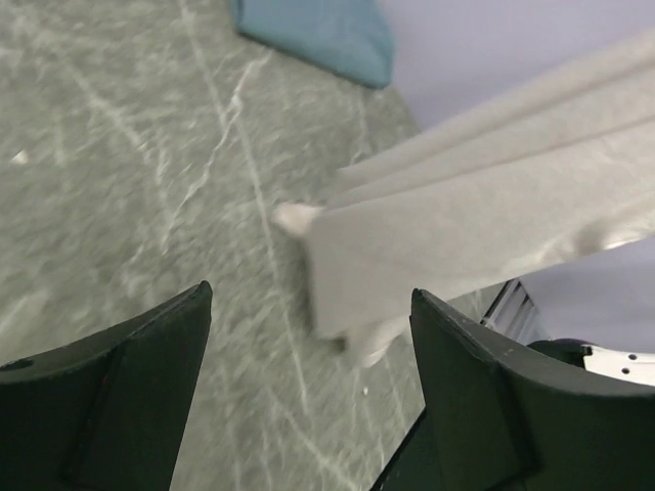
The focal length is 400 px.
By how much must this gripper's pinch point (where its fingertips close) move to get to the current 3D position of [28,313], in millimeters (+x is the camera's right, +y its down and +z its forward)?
(-201, 28, 126)

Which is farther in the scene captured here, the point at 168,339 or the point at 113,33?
the point at 113,33

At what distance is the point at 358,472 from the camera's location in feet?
1.30

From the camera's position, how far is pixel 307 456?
14.52 inches

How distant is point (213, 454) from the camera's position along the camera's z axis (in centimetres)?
31.9

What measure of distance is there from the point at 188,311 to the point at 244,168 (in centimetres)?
33.6

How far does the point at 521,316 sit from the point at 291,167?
1.680ft

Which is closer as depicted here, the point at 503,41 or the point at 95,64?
the point at 95,64

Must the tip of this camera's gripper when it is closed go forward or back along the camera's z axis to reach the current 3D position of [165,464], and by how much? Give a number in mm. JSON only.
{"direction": "back", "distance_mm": 40}

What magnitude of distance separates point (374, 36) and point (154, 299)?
0.55 metres

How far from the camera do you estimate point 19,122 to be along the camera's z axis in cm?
31.5

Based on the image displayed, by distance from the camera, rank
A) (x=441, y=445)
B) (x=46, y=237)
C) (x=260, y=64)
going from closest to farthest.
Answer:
(x=441, y=445)
(x=46, y=237)
(x=260, y=64)

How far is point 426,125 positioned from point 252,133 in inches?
15.90

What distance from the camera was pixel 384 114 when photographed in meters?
0.67

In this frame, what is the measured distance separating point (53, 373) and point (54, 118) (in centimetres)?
34.5

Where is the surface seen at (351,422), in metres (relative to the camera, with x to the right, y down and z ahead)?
(0.026, 0.181, 0.412)

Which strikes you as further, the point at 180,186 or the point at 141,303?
the point at 180,186

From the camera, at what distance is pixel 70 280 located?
0.979 feet

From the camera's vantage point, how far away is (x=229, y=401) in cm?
34.2

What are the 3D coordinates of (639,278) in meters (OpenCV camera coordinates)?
(0.507, 0.050, 0.642)

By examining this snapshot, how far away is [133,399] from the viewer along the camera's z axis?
0.299 ft

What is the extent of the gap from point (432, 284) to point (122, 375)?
276mm

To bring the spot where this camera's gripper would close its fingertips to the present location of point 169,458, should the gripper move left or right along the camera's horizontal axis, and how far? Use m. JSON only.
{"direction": "left", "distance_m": 0.038}

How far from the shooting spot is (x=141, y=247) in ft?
1.12

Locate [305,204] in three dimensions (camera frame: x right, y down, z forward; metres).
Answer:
(-0.025, -0.053, 0.481)

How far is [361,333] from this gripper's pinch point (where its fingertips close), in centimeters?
26.5

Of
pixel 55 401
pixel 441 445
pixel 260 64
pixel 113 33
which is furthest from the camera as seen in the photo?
pixel 260 64
